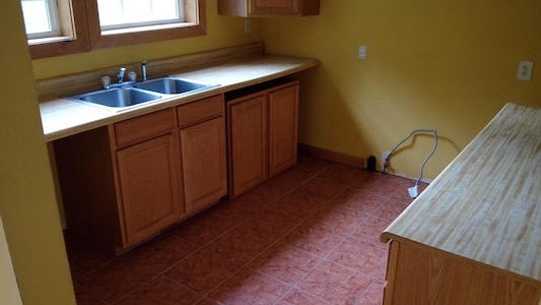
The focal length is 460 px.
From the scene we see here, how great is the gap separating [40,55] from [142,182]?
34.1 inches

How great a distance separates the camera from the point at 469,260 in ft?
3.91

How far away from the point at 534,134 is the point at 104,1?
8.50 feet

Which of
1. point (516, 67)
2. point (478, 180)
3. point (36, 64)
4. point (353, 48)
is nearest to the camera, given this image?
point (478, 180)

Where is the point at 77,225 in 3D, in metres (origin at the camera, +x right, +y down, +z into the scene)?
(-1.17, 0.44, 2.77)

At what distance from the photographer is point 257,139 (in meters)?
3.38

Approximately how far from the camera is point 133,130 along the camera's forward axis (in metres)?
2.44

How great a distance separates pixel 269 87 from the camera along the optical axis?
11.4 ft

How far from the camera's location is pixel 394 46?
11.3 feet

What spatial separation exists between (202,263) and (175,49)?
1.62 metres

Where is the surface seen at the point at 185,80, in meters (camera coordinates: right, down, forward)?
(-0.57, -0.48, 3.06)

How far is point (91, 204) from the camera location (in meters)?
2.62

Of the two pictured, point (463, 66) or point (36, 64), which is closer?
point (36, 64)

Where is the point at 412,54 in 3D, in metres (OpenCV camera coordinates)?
(1.05, -0.72, 3.38)

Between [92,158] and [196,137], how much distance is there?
2.07 feet

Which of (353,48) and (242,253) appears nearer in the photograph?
(242,253)

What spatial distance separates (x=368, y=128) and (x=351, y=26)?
82 centimetres

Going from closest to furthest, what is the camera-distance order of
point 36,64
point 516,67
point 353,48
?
point 36,64
point 516,67
point 353,48

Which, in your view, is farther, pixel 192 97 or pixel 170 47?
pixel 170 47

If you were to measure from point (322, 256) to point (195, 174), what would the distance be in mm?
944

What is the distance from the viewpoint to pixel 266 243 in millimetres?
2756

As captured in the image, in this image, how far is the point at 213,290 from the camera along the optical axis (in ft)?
7.65

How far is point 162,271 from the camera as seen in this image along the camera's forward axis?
248 centimetres
